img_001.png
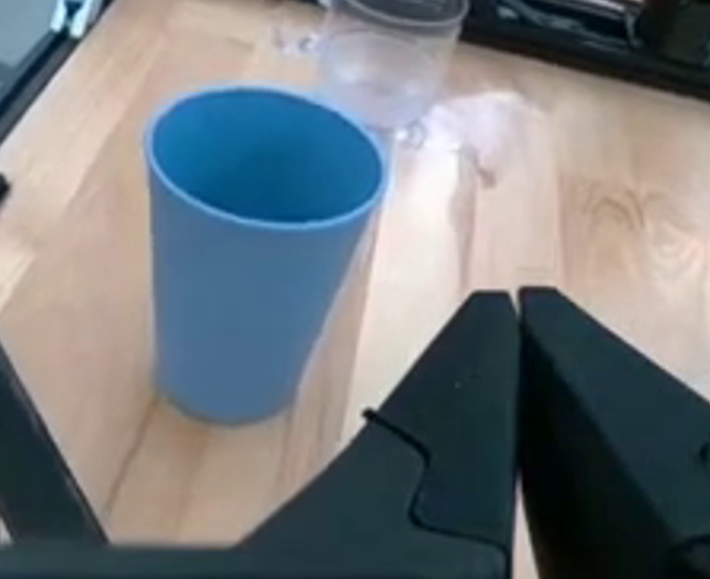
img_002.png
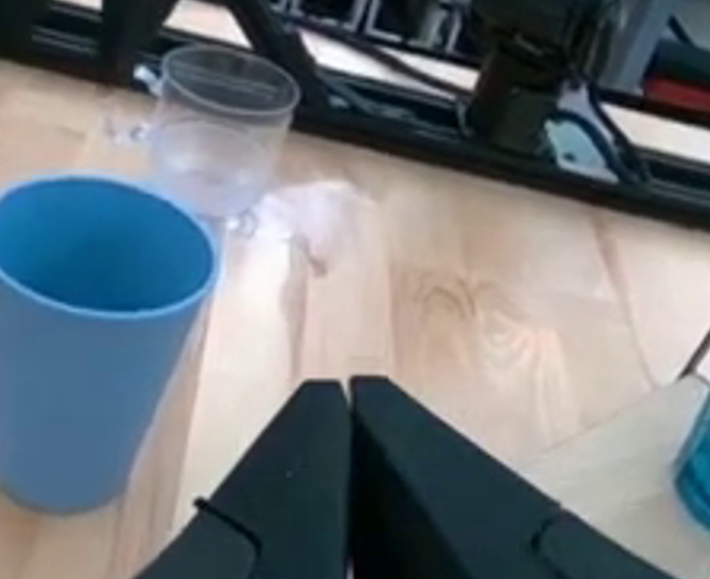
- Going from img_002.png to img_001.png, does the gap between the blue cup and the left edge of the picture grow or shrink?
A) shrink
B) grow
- B)
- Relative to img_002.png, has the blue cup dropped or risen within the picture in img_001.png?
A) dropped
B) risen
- B)
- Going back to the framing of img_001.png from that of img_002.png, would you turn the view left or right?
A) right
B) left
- B)
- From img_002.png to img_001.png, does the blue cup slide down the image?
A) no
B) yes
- A)
